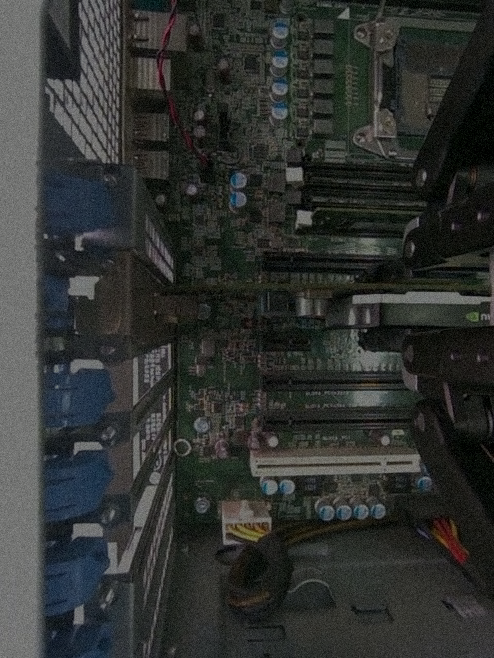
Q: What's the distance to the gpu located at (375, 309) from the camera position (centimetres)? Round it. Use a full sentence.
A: The depth of the gpu located at (375, 309) is 13 centimeters.
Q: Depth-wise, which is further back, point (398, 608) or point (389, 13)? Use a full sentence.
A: Of point (398, 608) and point (389, 13), the more remote from the camera is point (389, 13).
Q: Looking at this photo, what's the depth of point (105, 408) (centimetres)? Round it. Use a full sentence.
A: The camera's distance to point (105, 408) comes out to 9 centimeters.
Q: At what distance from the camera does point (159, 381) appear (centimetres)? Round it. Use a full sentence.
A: Point (159, 381) has a depth from the camera of 16 centimeters.
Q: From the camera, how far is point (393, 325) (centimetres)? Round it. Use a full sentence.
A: The estimated depth of point (393, 325) from the camera is 13 centimeters.
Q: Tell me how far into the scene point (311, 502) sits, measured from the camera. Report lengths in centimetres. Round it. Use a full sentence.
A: Looking through the camera, point (311, 502) is about 21 centimeters away.
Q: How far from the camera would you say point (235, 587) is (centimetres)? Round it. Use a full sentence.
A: The depth of point (235, 587) is 16 centimeters.
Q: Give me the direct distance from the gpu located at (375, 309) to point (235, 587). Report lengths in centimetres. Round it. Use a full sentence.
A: Point (235, 587) lies at a distance from the gpu located at (375, 309) of about 12 centimeters.
